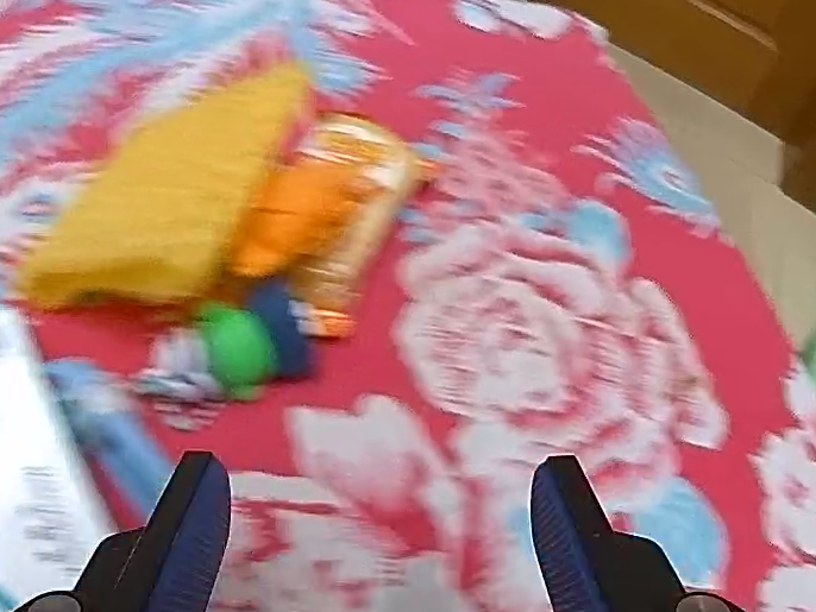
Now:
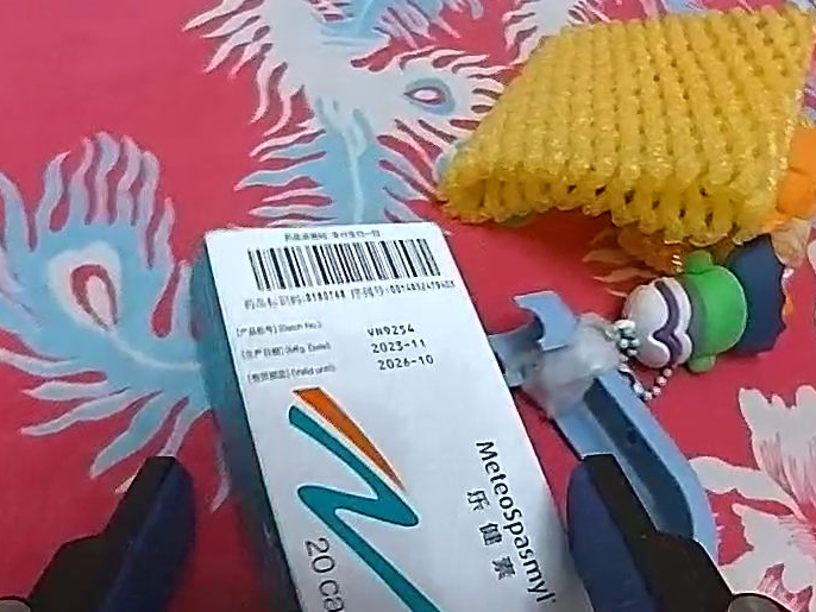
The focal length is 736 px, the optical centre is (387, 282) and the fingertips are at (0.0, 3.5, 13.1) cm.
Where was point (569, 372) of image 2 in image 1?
[86, 419]
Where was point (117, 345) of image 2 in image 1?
out of view
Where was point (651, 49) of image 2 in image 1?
[178, 133]
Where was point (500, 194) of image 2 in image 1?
[56, 286]
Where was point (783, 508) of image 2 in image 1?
[330, 508]
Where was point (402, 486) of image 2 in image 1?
out of view
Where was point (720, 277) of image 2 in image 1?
[233, 318]
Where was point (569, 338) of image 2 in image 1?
[78, 394]
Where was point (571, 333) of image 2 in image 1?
[80, 390]
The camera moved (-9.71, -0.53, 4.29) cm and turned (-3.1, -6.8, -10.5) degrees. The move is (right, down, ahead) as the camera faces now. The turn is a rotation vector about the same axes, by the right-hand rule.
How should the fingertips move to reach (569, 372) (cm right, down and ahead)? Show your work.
Match in image 1: (86, 419)
Lens distortion: too large to triangulate
Depth ≈ 14.1 cm
Right of the camera = (x − centre x) × depth ÷ focal length = (569 − 387) × 14.1 ÷ 736 = 3.5 cm
Down from the camera = (y − centre y) × depth ÷ focal length = (372 − 282) × 14.1 ÷ 736 = 1.7 cm
Offset = (right, down, depth) − fingertips = (3.5, 1.7, 14.1) − (0.0, 3.5, 13.1) = (3.5, -1.8, 1.0) cm
Between the fingers? maybe
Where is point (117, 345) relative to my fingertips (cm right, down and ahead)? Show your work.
Match in image 1: out of view, so can't triangulate
Depth ≈ 14.0 cm
Right of the camera ≈ -5.4 cm
Down from the camera ≈ 1.3 cm
Offset = (right, down, depth) − fingertips = (-5.4, 1.3, 14.0) − (0.0, 3.5, 13.1) = (-5.4, -2.2, 0.9) cm
Between the fingers? no
